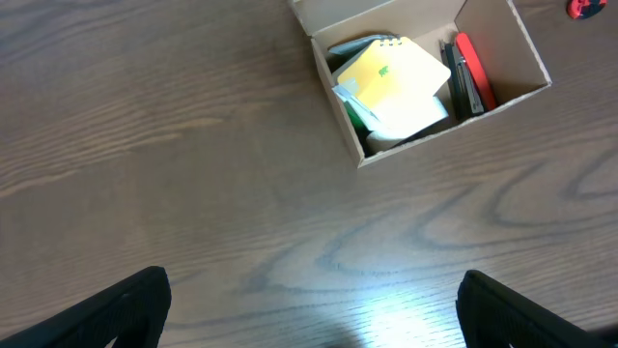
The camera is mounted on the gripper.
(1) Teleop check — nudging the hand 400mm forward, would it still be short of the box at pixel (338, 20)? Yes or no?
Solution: No
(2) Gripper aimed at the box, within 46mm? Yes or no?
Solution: No
